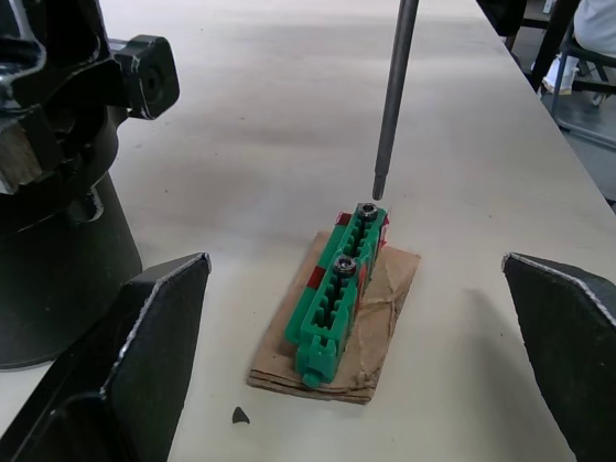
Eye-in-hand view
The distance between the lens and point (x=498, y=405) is 0.090 metres.
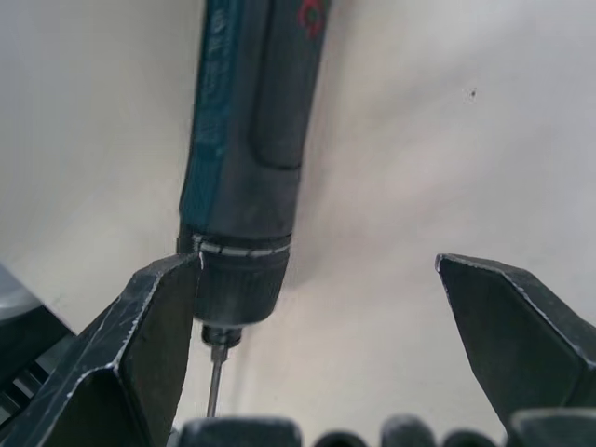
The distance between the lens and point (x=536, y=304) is 0.068 metres.
